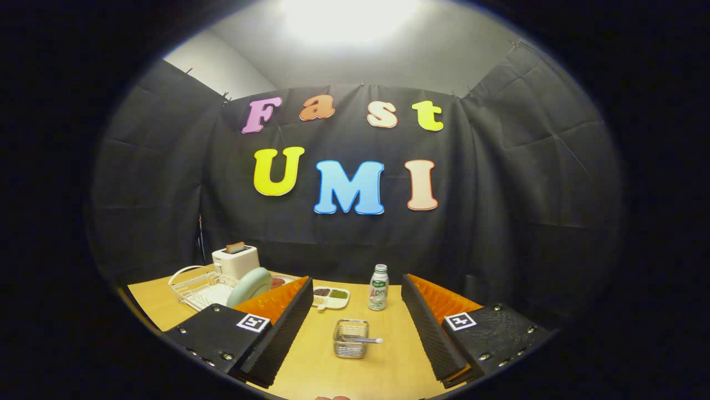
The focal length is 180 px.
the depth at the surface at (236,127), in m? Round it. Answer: ~0.96 meters
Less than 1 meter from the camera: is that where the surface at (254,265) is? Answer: yes
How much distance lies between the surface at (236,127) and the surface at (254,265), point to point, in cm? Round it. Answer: ~108 centimeters
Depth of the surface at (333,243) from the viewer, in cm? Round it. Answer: ~91 centimeters
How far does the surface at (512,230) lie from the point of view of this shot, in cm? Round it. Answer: ~61 centimeters
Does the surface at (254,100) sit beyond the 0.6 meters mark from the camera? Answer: yes
